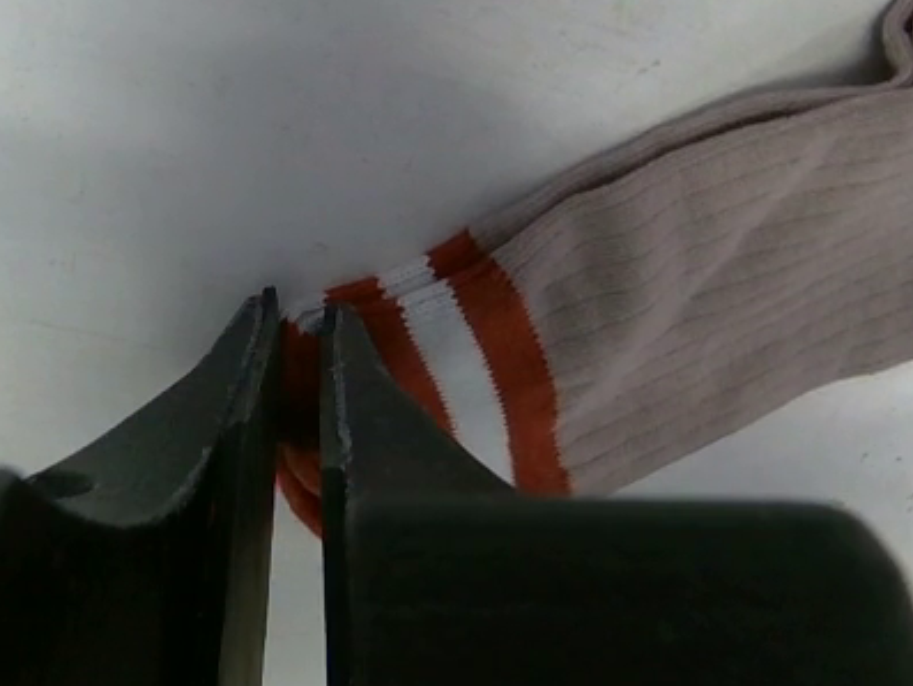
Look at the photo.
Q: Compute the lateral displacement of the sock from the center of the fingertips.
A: 9 centimetres to the right
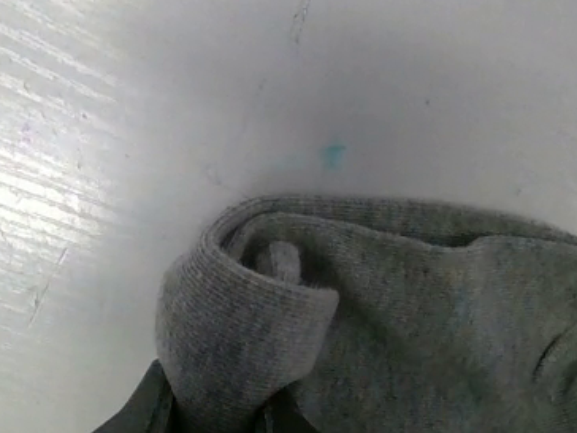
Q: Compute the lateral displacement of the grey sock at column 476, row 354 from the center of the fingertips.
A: 6 centimetres to the right
